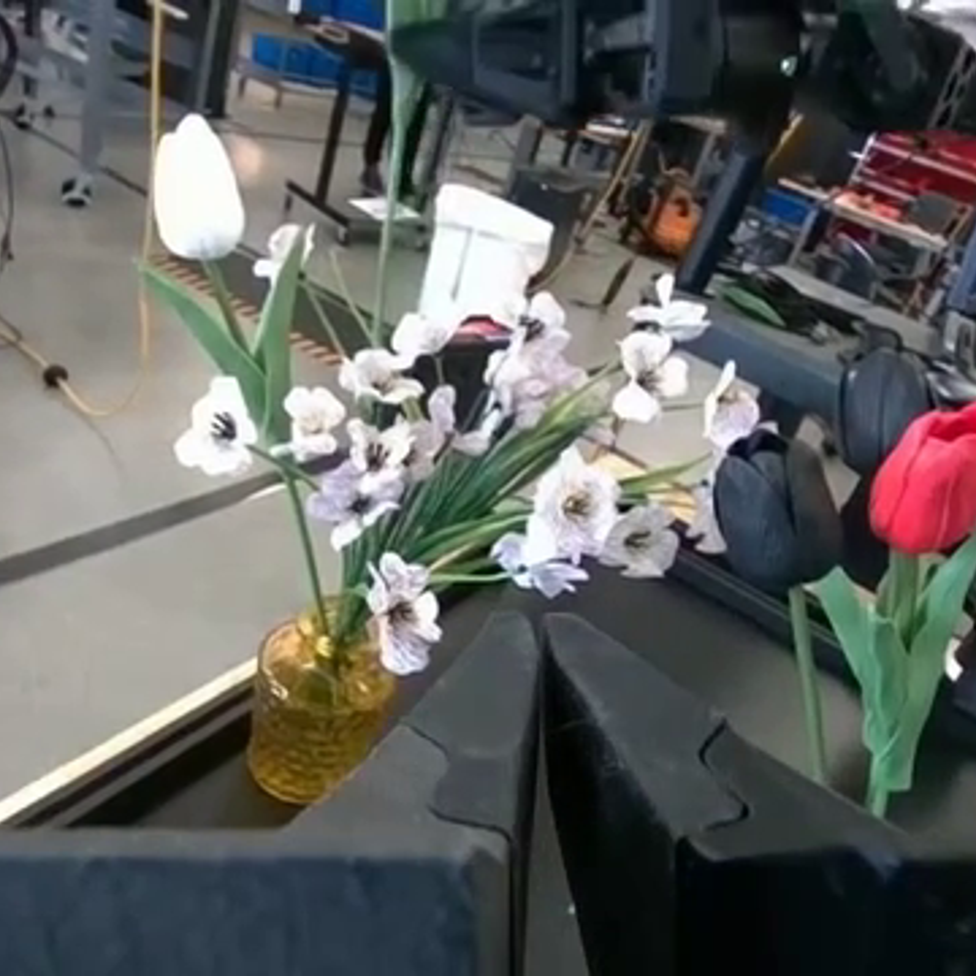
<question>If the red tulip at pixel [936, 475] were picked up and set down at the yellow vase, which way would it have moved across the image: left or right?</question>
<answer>left</answer>
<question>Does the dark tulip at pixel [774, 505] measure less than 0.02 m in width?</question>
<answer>nope</answer>
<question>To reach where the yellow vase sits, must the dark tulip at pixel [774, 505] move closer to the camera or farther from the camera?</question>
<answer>farther</answer>
